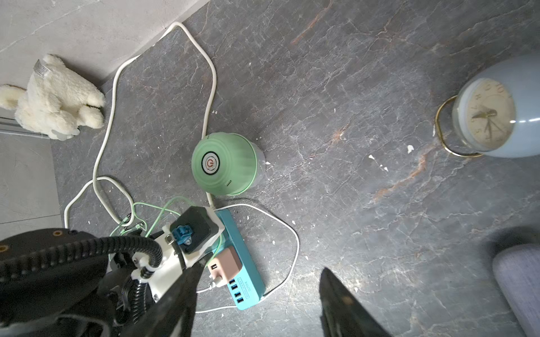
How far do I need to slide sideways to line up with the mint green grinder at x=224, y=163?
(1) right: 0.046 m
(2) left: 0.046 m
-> (2) left: 0.046 m
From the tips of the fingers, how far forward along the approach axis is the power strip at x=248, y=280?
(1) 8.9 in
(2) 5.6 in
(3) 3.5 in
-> (2) 5.6 in
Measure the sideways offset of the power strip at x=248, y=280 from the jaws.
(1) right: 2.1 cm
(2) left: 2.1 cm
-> (2) left: 2.1 cm
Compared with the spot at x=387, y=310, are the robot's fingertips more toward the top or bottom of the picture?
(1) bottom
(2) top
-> (2) top
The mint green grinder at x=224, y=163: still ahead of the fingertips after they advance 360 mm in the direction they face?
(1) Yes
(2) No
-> (2) No
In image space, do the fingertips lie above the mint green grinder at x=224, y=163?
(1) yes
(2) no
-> (2) no
